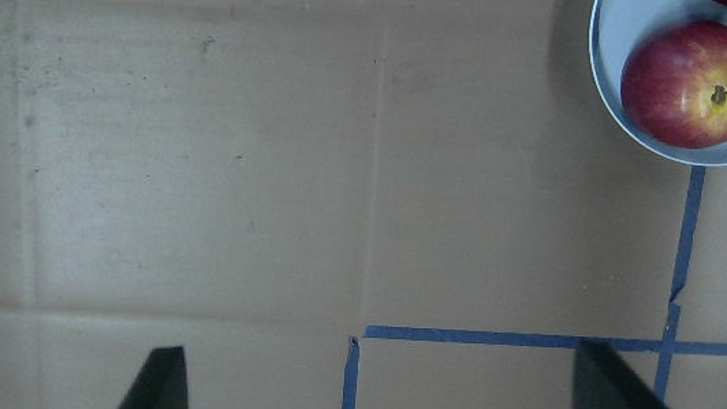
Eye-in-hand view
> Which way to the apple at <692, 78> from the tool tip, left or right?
Right.
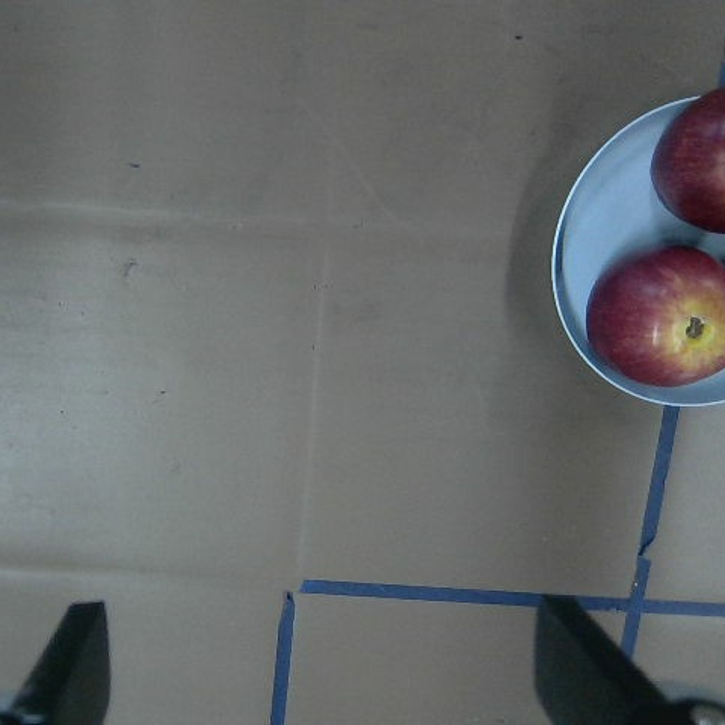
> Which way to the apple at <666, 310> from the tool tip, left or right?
Right.
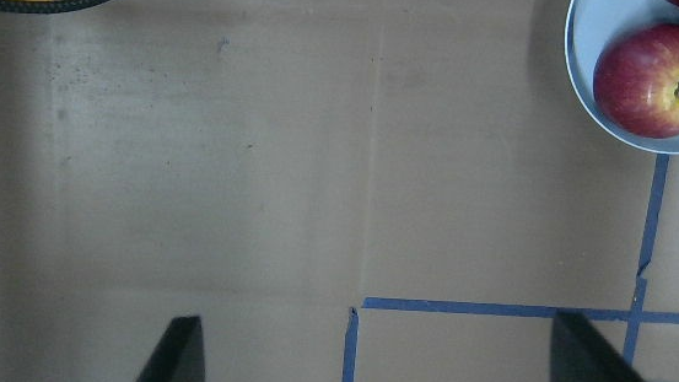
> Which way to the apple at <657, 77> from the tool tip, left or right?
Right.
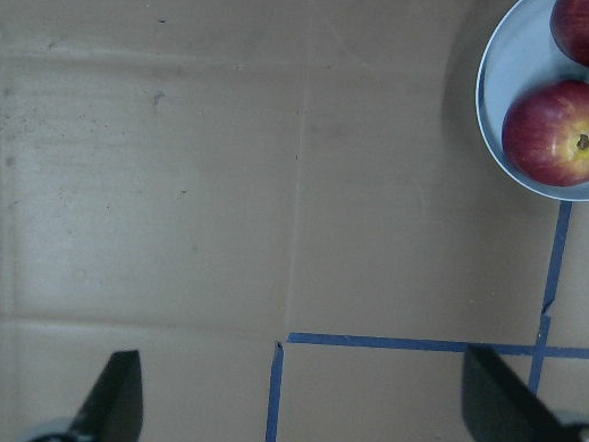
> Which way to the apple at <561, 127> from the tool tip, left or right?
Right.
